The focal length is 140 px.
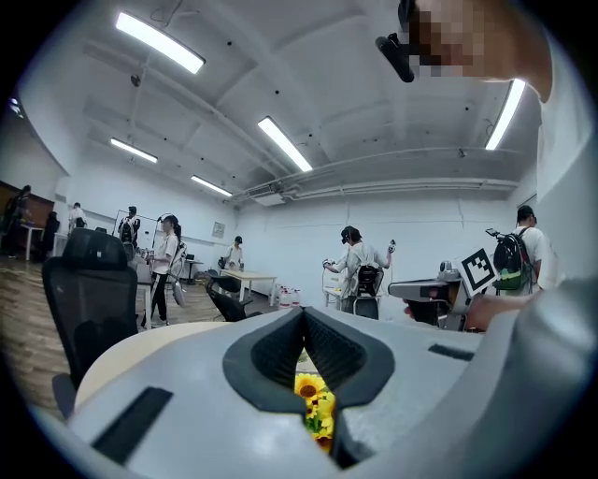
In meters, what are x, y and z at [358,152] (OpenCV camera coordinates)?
(1.393, -2.080, 2.970)

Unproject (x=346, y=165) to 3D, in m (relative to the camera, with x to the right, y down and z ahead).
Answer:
(1.117, -1.792, 3.156)

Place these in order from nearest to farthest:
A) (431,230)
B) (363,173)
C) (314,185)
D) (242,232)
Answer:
1. (431,230)
2. (363,173)
3. (314,185)
4. (242,232)

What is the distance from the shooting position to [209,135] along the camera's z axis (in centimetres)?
246.6

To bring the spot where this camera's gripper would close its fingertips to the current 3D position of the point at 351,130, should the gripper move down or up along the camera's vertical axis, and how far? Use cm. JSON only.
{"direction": "up", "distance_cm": 229.1}

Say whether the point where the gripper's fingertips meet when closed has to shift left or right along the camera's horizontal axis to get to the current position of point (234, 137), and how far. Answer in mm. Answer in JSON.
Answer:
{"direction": "left", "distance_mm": 1390}

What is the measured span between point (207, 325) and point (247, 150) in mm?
3331

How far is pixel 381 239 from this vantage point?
2911mm

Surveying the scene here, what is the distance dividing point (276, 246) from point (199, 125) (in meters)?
3.72

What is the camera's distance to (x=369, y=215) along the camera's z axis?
10.337 ft

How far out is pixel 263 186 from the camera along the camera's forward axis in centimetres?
372.8

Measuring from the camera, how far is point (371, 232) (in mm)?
3054

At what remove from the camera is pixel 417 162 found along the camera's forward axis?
8.414ft

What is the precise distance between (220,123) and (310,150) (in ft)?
6.78

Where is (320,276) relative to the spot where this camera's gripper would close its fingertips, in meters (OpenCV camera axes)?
(0.476, 0.904, 3.324)

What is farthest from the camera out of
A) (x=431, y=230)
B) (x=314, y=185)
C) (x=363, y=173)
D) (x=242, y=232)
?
(x=242, y=232)

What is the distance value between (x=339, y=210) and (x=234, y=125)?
120.81 inches

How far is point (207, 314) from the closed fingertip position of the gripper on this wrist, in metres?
3.13

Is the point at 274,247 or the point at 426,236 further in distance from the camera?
the point at 274,247

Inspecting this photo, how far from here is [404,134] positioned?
7.132 feet

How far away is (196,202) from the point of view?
4331 millimetres

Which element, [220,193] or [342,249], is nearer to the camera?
[342,249]

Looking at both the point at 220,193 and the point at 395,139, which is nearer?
the point at 395,139

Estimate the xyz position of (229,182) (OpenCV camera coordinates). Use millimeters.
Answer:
(-2392, -1857, 4285)

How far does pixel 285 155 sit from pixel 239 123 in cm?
130.1

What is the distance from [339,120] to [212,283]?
3266 mm

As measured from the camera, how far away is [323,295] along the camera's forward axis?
3277 mm
